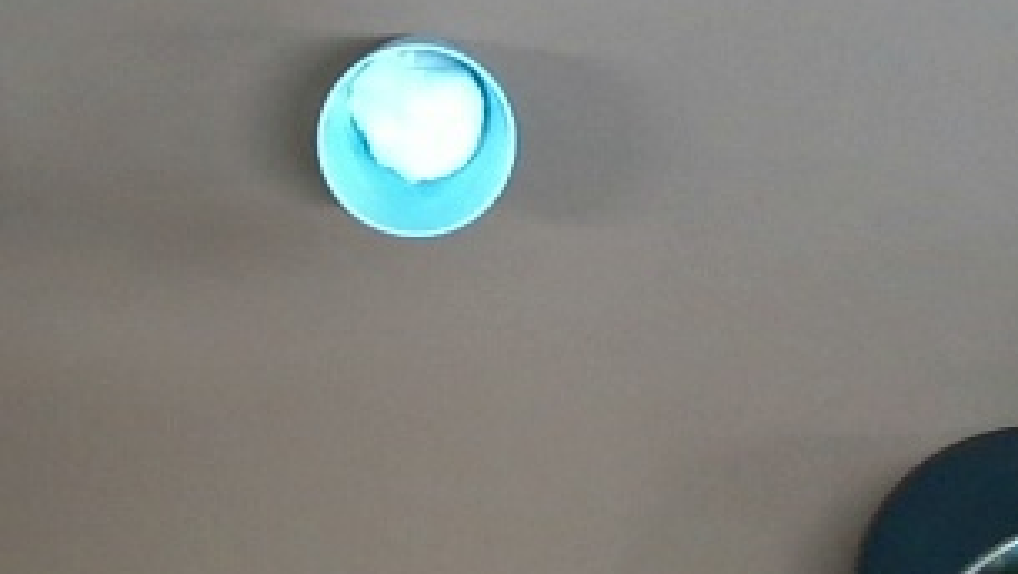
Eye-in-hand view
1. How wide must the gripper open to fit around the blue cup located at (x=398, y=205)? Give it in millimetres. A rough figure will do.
About 83 millimetres.
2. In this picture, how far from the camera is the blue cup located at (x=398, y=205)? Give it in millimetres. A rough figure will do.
About 554 millimetres.
